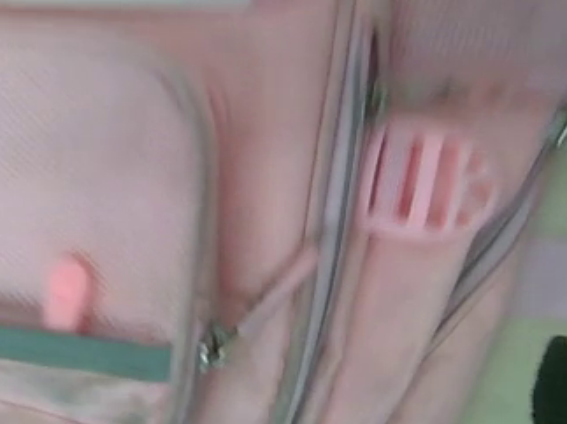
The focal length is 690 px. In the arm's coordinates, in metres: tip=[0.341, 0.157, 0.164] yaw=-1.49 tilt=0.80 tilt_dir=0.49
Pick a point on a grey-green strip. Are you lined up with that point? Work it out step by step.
Grey-green strip: at (129, 360)
Going straight down, the gripper lands at: (361, 329)
Offset right in the picture ≈ -0.058 m
Offset up in the picture ≈ -0.007 m
Picture right, in the arm's axes = (cos(yaw), sin(yaw)) = (cos(-1.49), sin(-1.49)) = (0.081, -0.997)
Picture up, in the arm's axes = (-sin(yaw), cos(yaw)) = (0.997, 0.081)
Move = offset right × picture right + offset up × picture up = -0.058 × (0.081, -0.997) + (-0.007) × (0.997, 0.081) = (-0.012, 0.057) m
New position = tip + move = (0.341, 0.157) + (-0.012, 0.057) = (0.329, 0.214) m
Distance to move = √((-0.012)² + 0.057²) = 0.058 m
Lined up (within 0.02 m)? 0.058 ≥ 0.02, so no
